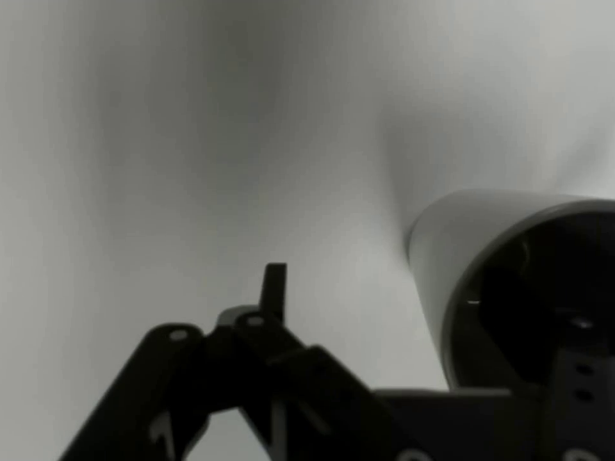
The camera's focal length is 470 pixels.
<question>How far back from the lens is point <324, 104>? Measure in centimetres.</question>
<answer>About 25.5 cm.</answer>
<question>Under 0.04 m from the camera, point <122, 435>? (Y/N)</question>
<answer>N.</answer>
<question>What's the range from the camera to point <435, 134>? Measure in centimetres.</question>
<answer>About 25.5 cm.</answer>
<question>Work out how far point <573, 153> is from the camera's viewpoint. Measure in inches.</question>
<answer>About 9.9 in.</answer>
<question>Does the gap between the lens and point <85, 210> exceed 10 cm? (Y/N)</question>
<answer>Y.</answer>
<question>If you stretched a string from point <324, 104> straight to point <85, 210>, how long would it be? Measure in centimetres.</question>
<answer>About 15.2 cm.</answer>
